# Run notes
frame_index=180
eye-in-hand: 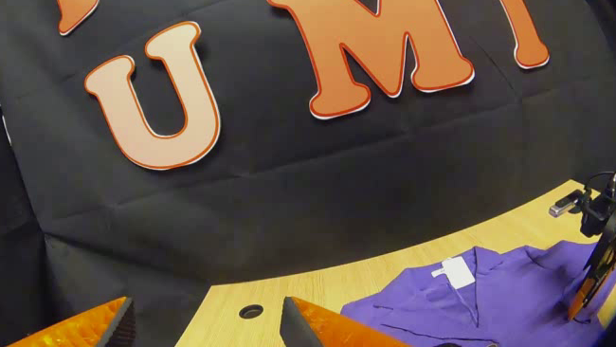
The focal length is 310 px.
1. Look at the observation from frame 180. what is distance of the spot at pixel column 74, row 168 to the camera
Its depth is about 33.2 centimeters.
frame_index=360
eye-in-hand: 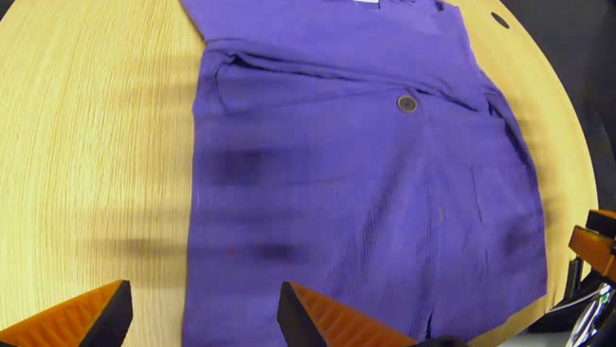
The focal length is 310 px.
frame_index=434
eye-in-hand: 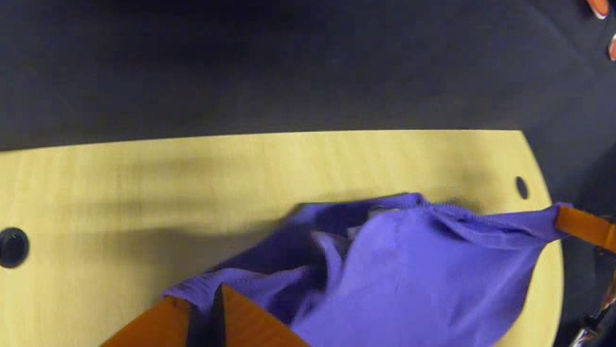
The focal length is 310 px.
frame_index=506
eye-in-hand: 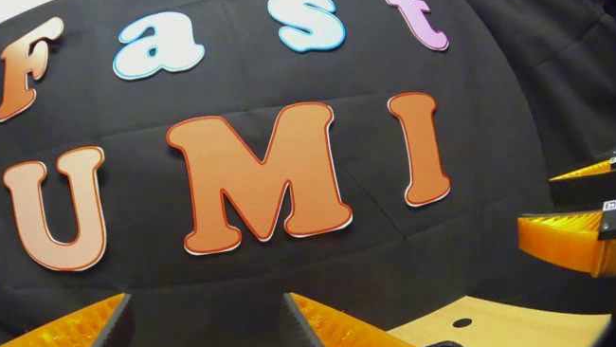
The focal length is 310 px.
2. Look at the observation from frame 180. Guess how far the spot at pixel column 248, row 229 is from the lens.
Somewhere near 35.8 centimeters.
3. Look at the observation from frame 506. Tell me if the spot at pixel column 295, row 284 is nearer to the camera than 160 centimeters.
Yes
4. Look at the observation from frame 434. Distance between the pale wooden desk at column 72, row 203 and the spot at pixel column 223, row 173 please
The distance is about 18.7 centimeters.
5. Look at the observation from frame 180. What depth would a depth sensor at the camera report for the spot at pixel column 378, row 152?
The camera is 31.5 centimeters from the spot at pixel column 378, row 152.
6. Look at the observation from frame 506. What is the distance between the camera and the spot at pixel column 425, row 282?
Maybe 69.0 centimeters.
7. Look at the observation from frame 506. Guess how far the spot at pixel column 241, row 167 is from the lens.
62.8 centimeters from the camera.
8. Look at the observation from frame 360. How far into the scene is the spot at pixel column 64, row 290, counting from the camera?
Maybe 18.6 centimeters.
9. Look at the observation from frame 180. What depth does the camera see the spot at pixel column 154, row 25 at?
Depth: 26.3 centimeters.
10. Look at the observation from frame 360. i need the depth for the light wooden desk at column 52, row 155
Its depth is about 22.1 centimeters.
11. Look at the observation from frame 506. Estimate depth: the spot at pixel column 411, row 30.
Depth: 79.3 centimeters.
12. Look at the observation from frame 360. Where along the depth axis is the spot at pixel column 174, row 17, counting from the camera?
31.3 centimeters, roughly.
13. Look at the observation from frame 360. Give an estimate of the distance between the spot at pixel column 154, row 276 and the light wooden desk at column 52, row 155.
Looks like 17.6 centimeters.
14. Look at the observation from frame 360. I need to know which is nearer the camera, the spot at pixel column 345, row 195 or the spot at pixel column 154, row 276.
The spot at pixel column 154, row 276, I think.
